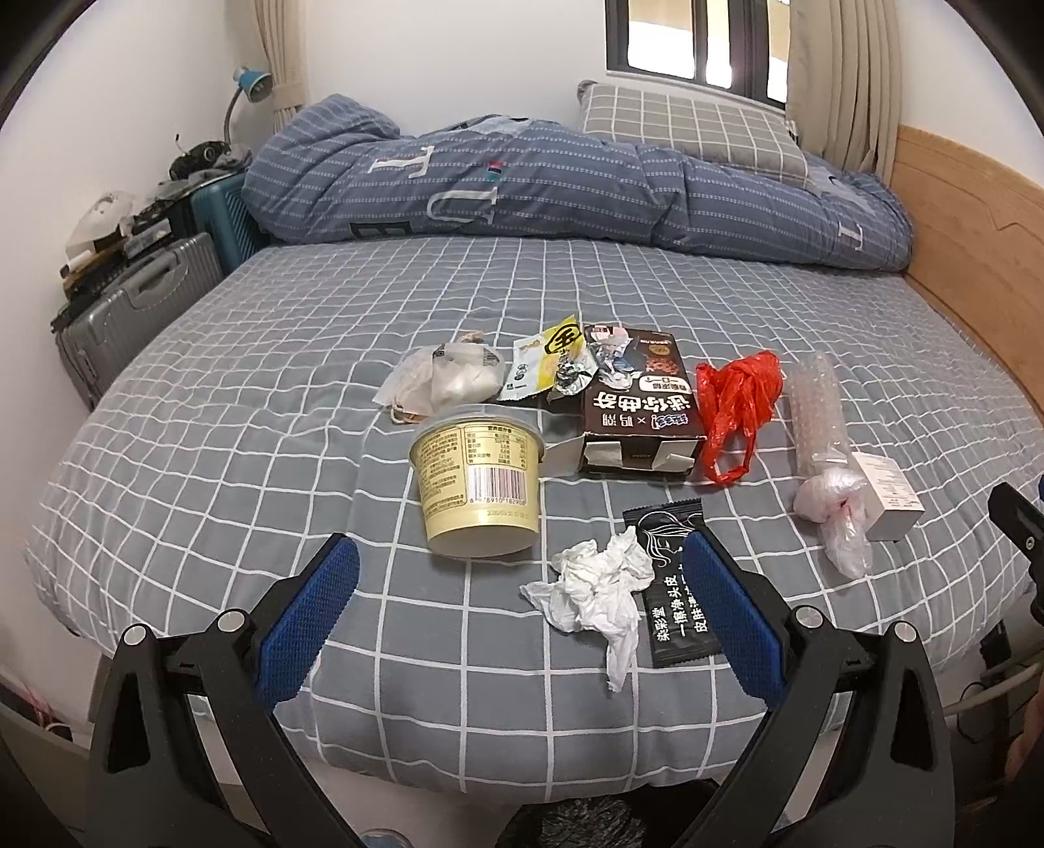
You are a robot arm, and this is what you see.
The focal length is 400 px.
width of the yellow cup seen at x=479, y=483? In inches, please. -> about 2.9 inches
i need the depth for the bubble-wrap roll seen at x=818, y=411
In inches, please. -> about 11.3 inches
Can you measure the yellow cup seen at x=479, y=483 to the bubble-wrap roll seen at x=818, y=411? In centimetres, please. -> about 30.3 centimetres
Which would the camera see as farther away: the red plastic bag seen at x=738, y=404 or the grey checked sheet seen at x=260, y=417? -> the grey checked sheet
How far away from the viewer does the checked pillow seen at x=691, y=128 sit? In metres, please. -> about 0.746 metres
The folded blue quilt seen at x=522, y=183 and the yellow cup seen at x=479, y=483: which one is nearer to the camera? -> the yellow cup
